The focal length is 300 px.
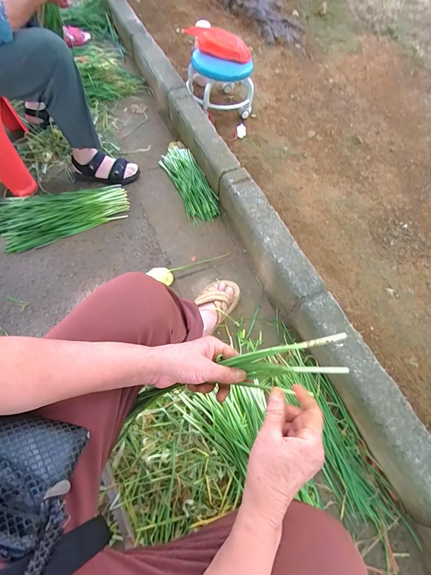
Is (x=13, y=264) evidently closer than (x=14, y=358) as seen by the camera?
No

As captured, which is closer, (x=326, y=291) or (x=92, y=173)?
(x=326, y=291)

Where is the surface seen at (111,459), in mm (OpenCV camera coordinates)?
(-234, 387, 669)

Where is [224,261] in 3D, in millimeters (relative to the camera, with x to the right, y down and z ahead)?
(29, -83, 946)

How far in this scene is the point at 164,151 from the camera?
114.6 cm

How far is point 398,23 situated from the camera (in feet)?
5.83

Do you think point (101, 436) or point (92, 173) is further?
point (92, 173)

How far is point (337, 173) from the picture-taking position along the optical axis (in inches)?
46.01

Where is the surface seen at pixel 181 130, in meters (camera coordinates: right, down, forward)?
(-0.129, -0.593, 1.124)

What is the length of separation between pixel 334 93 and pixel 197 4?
3.129ft

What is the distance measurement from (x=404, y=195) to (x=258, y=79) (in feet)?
3.03

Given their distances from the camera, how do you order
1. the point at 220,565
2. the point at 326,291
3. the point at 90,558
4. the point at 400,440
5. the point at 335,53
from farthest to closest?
the point at 335,53 → the point at 326,291 → the point at 400,440 → the point at 90,558 → the point at 220,565

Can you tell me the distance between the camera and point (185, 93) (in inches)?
44.73

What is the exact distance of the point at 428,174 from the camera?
1201mm

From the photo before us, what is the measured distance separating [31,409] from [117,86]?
143.8 cm

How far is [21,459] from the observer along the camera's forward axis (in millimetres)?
286

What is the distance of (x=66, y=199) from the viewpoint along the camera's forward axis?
992 mm

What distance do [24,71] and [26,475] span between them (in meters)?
0.86

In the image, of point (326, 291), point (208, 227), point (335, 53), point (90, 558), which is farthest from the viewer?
point (335, 53)

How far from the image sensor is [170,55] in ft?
4.76

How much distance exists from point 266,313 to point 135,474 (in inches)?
19.97

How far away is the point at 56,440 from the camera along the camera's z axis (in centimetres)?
30.7

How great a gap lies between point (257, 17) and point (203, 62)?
0.79 metres
